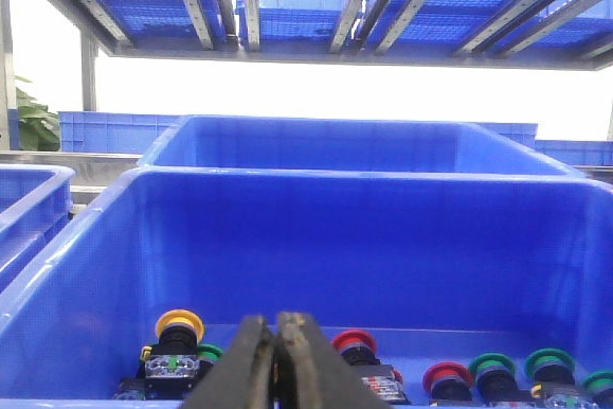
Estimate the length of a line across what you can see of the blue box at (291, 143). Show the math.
Real size ≈ 43.1 cm
Opposite edges: (156, 140), (531, 150)
Apparent size = sqrt((531 - 156)^2 + (150 - 140)^2) = 375 px
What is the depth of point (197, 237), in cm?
48.3
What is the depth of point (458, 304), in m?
0.514
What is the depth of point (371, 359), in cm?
39.1
